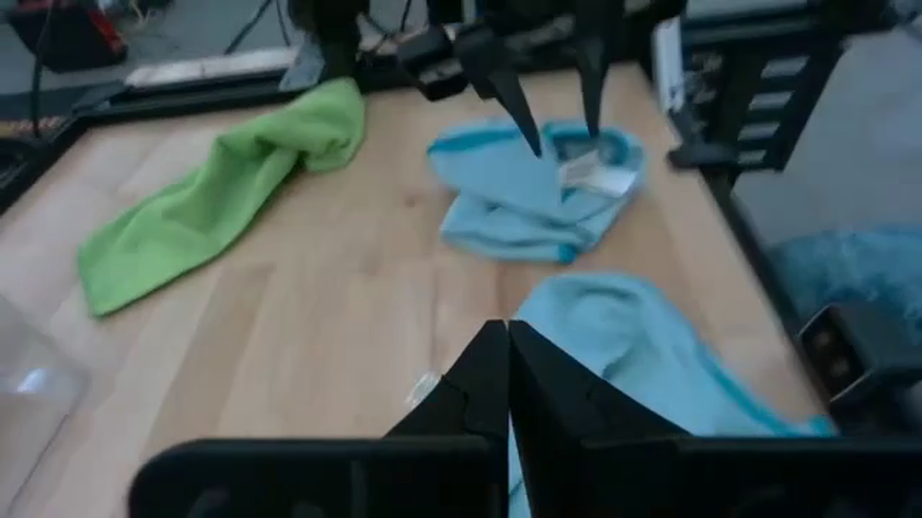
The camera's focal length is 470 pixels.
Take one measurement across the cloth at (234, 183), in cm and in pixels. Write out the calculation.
Real size ~ 34.0 cm
Opposite edges: (85, 291), (360, 94)
Apparent size = sqrt((360 - 85)**2 + (291 - 94)**2) = 338 px
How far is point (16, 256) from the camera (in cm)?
45.5
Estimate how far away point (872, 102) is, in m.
1.718
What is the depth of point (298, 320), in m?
0.359
